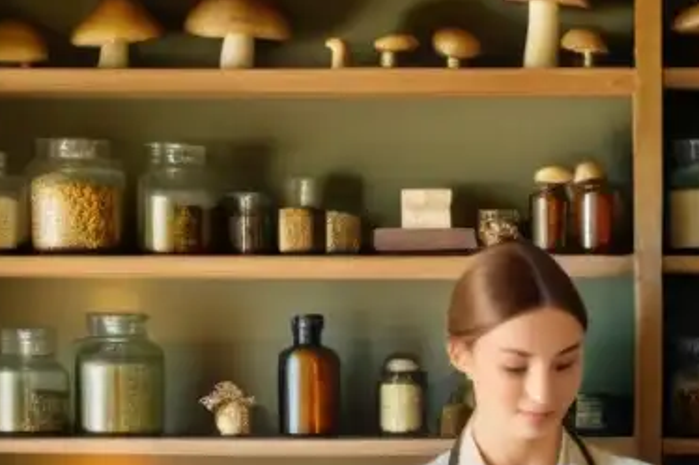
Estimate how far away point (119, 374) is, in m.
3.576
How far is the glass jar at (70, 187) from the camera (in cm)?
354.7
